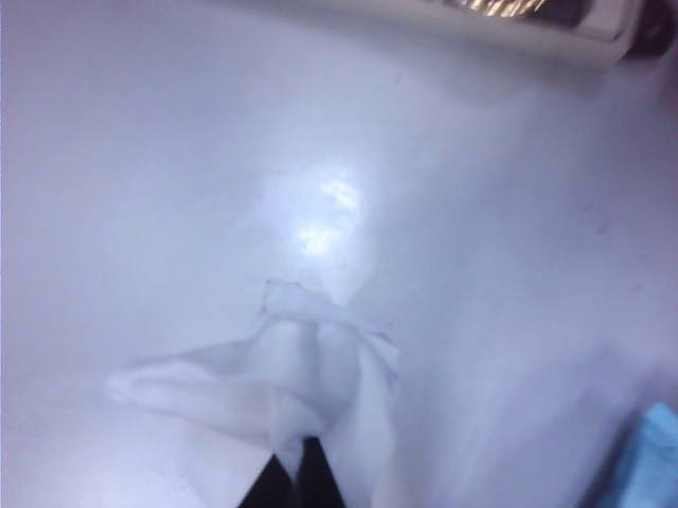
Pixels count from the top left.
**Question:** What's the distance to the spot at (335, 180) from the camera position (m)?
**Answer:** Roughly 0.23 m.

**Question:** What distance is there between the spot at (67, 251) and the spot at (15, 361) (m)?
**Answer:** Roughly 0.06 m in a straight line.

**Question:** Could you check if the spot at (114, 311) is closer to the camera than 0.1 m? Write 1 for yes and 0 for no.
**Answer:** 0

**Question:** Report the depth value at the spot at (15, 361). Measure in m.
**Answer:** Depth: 0.23 m.

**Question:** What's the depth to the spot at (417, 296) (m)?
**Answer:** Around 0.23 m.

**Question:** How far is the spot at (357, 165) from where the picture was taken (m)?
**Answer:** Looks like 0.24 m.

